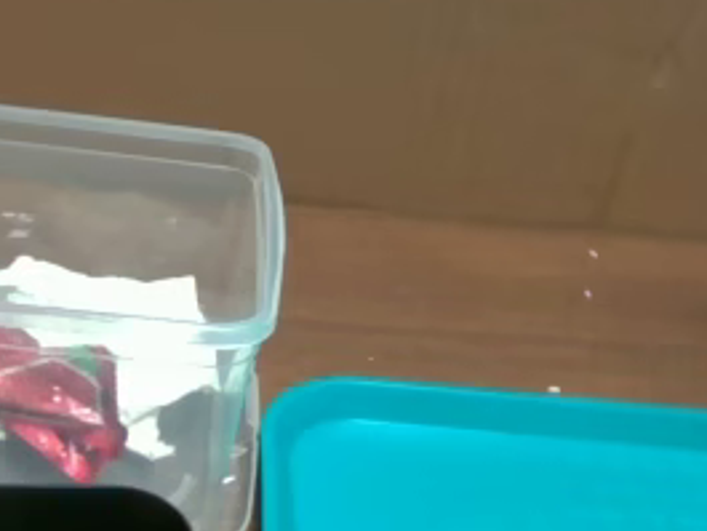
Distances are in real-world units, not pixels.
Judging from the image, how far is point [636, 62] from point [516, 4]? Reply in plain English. distance from point [636, 62] to point [516, 4] is roughly 3.8 in
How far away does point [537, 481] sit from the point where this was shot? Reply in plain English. In camera coordinates, point [537, 481] has a depth of 15.4 in.
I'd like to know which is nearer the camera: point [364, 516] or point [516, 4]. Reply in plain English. Of point [364, 516] and point [516, 4], the lower depth value goes to point [364, 516].
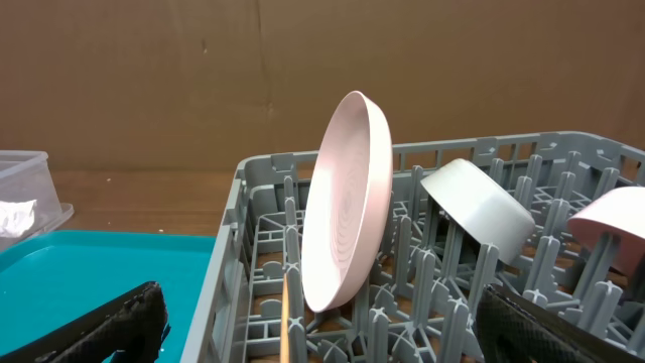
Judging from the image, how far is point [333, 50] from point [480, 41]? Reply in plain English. distance from point [333, 50] to point [480, 41] is roughly 9.4 in
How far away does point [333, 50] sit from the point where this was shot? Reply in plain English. In camera coordinates, point [333, 50] has a depth of 21.4 in.
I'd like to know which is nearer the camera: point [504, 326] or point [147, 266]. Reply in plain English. Of point [504, 326] and point [147, 266], the lower depth value goes to point [504, 326].
